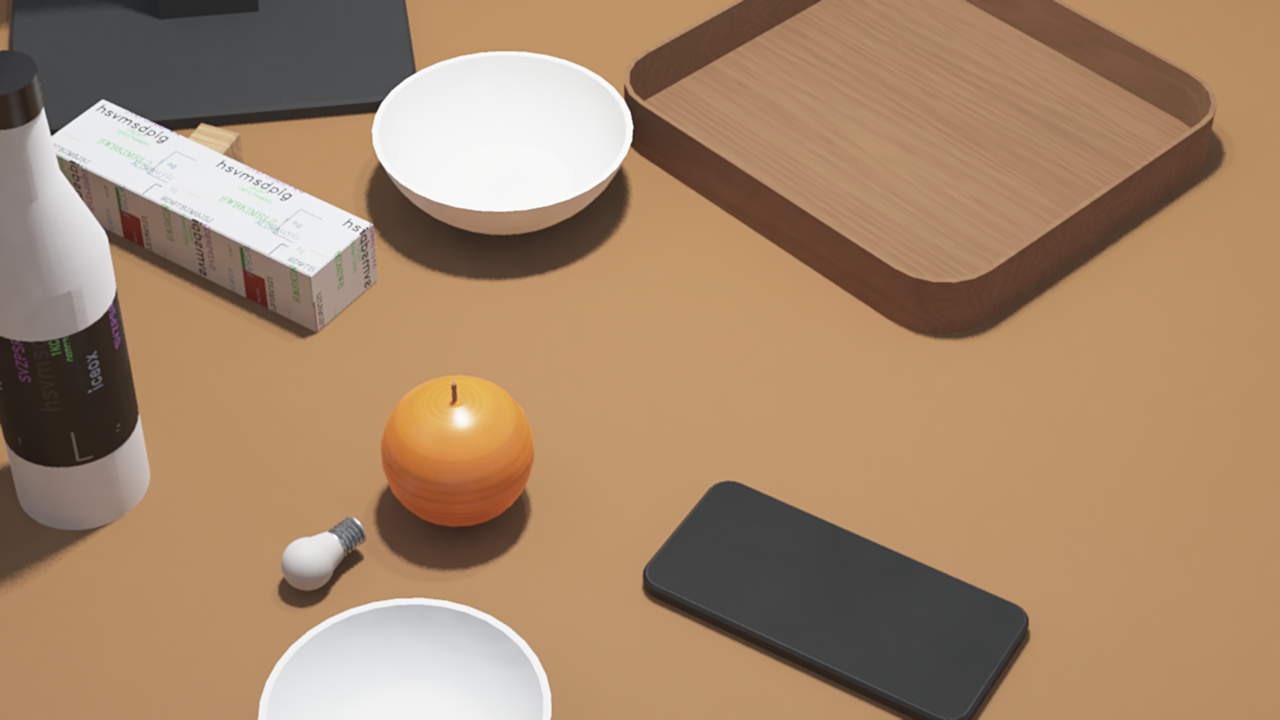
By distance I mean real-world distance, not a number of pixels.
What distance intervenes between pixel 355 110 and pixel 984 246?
0.346 meters

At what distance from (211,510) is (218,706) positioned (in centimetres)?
11.4

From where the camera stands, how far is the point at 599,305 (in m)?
1.211

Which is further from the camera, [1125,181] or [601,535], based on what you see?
[1125,181]

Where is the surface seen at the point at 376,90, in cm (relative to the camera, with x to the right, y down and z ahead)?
(-14.2, -14.6, 132.2)

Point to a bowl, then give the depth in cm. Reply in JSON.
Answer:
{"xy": [502, 140], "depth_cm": 129.7}

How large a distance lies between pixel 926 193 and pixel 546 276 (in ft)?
0.677

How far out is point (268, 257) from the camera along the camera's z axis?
46.44 inches

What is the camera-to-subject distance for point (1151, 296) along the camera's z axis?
4.002 feet

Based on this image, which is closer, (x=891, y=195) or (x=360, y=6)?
(x=891, y=195)

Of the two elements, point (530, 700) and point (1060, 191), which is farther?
point (1060, 191)

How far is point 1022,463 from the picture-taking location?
1133mm

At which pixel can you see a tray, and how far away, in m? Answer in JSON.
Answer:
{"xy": [920, 139], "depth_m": 1.306}

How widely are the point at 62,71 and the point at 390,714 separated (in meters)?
0.486

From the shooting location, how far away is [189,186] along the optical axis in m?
1.217

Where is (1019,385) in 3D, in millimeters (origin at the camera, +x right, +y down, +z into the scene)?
(182, 12, 1172)

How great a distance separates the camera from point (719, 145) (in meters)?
1.301

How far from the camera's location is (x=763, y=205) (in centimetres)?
123.8

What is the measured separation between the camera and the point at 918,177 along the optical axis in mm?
1282
